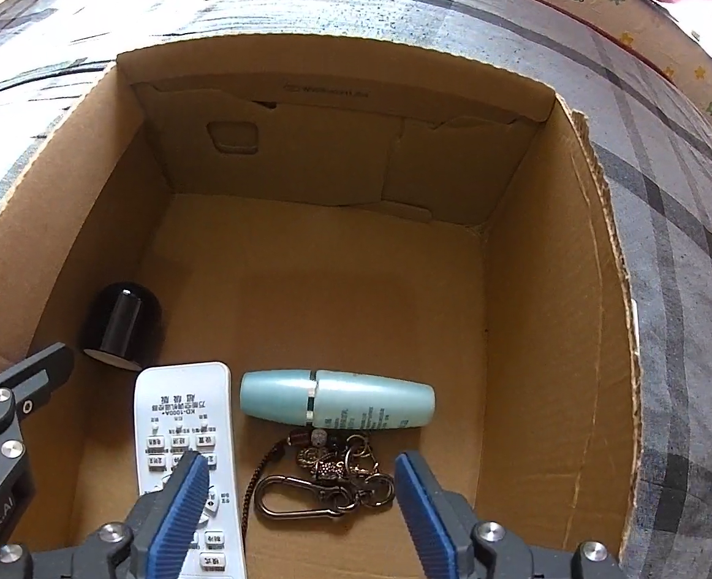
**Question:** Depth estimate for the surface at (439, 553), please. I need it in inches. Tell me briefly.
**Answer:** The camera is separated from the surface at (439, 553) by 2.7 inches.

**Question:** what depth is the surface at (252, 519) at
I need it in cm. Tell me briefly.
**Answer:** Along the camera's viewing axis, the surface at (252, 519) is 14.8 centimetres out.

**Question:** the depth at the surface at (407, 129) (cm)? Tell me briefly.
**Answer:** The camera is separated from the surface at (407, 129) by 18.0 centimetres.

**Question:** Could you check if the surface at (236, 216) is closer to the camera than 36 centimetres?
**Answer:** Yep.

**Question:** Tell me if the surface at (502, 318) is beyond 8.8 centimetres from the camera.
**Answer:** Yep.

